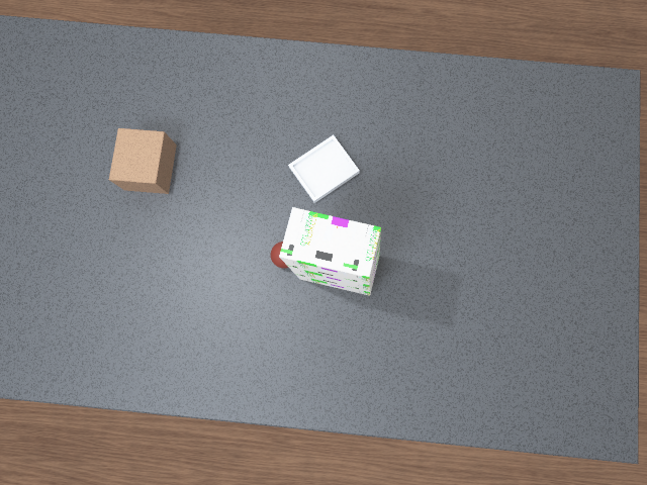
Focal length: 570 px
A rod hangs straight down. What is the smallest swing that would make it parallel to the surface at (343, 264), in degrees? 90°
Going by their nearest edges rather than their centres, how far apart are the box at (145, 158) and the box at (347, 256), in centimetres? 23.1 centimetres
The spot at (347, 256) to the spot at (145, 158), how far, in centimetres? 37.4 centimetres
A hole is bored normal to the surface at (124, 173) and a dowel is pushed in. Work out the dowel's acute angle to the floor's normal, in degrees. 0°
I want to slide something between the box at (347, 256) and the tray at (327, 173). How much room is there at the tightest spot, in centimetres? 5.8 centimetres
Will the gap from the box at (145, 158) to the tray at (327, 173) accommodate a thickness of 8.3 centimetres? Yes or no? Yes
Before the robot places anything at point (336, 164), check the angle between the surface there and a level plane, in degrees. 0°
